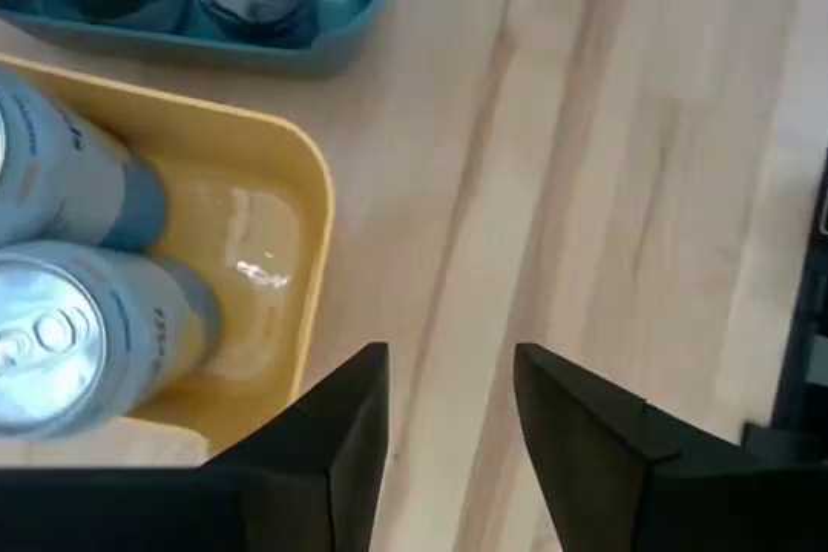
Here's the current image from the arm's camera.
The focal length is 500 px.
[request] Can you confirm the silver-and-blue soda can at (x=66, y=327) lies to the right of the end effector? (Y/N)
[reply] N
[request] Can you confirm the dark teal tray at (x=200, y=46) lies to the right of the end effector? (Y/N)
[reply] N
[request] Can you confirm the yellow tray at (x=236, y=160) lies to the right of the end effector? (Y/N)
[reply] N
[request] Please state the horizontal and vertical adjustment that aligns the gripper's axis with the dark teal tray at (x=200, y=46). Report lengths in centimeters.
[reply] left: 11.1, up: 8.0
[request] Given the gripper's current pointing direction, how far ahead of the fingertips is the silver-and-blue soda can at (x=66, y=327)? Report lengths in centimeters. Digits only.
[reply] 3.7
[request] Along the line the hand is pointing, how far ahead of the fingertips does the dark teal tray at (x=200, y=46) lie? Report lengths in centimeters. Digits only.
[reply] 15.7
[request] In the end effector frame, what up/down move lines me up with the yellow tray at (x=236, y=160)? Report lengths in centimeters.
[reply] up: 2.7
